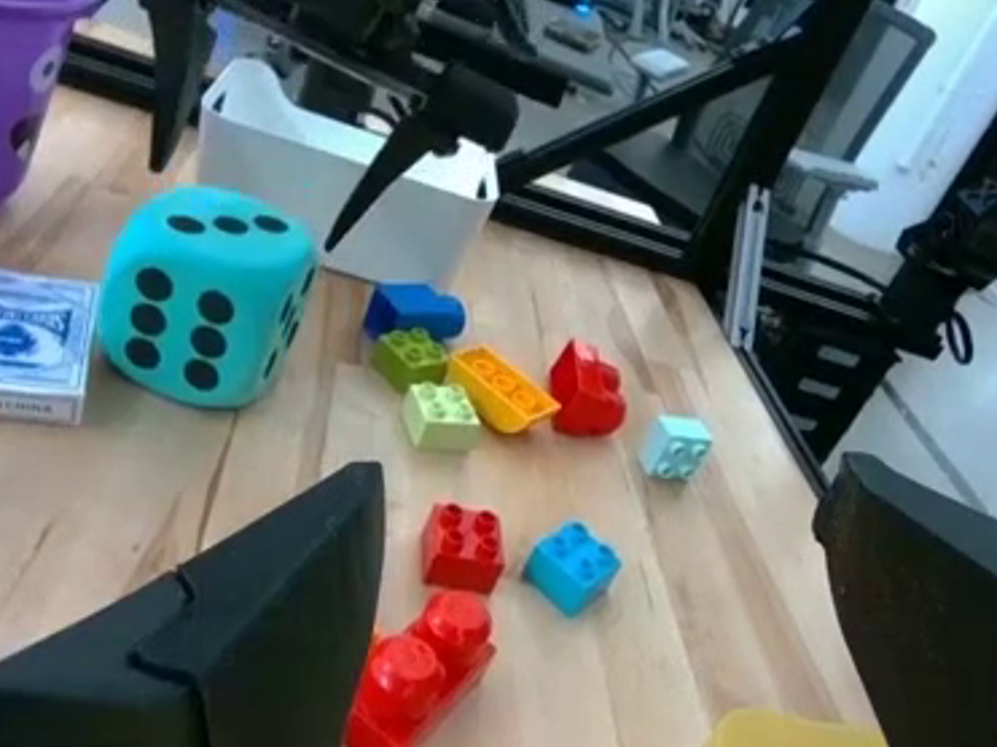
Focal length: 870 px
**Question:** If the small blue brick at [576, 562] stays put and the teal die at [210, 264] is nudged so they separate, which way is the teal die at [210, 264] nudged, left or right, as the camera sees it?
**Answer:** Left.

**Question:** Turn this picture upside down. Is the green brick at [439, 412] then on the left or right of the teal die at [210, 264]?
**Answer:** Left.

